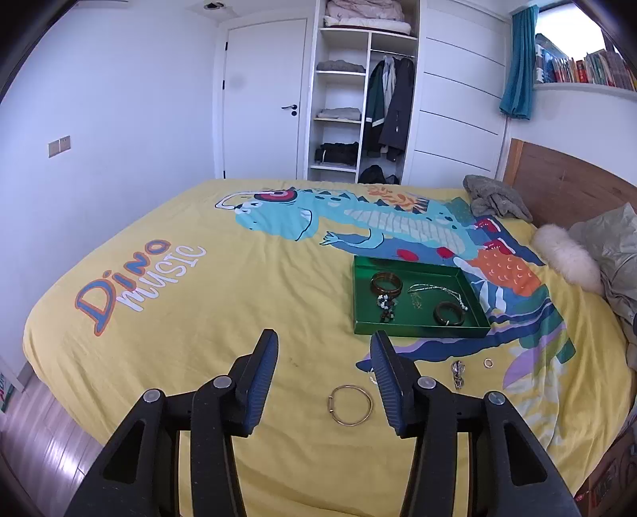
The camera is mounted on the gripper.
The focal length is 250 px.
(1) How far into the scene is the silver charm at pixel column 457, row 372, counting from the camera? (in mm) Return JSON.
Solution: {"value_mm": 375}
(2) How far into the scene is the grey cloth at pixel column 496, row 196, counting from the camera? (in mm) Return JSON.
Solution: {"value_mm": 837}
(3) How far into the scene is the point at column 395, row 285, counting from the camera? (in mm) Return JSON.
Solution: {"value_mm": 565}
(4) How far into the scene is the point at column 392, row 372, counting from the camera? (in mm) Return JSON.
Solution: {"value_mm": 85}
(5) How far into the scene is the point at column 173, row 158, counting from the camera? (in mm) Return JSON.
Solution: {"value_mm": 1691}
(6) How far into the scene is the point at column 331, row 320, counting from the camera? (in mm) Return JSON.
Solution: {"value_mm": 470}
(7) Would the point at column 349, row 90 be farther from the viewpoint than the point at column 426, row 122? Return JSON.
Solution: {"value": true}
